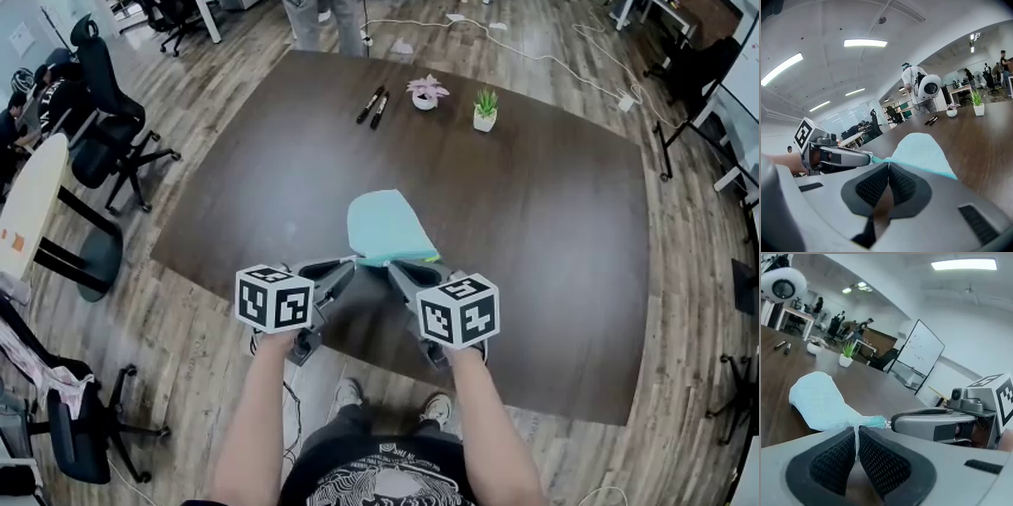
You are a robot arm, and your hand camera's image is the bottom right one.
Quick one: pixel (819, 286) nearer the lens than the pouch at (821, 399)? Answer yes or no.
No

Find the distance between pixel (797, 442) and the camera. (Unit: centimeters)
About 6.4 centimeters

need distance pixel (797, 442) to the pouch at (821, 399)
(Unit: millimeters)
About 143 millimeters

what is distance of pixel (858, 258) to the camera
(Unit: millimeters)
About 1879 millimeters

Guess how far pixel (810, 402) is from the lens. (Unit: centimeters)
About 18.1 centimeters

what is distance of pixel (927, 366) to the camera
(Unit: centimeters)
About 296.0 centimeters

